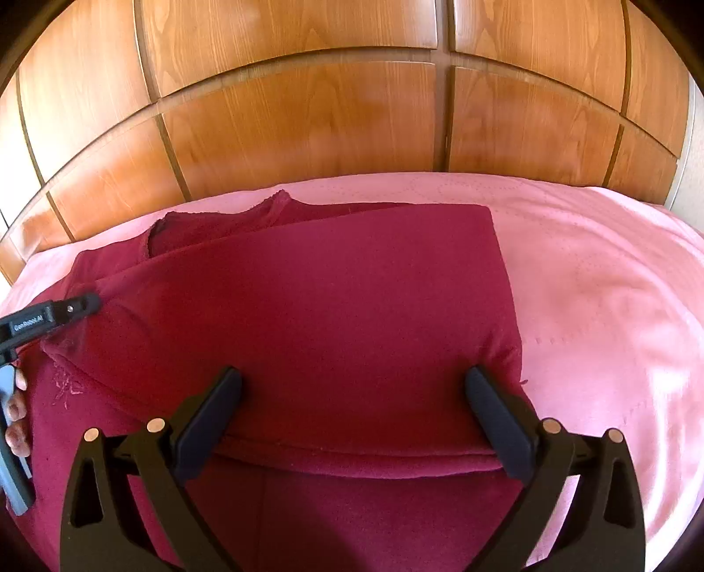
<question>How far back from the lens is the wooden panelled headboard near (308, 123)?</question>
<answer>~29.3 cm</answer>
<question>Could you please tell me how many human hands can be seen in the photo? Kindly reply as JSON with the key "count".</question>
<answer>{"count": 1}</answer>
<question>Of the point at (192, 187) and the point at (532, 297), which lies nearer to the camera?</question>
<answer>the point at (532, 297)</answer>
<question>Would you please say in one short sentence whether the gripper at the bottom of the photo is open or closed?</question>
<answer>The gripper is open, with its two jaws well apart.</answer>
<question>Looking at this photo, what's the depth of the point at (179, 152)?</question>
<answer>~29.1 cm</answer>
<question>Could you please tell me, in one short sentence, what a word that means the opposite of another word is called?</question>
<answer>It is called an antonym.</answer>
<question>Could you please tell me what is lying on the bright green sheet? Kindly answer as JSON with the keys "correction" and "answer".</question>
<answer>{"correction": "The sheet is pink, not bright green.", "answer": "Dark red fabric is lying on it."}</answer>
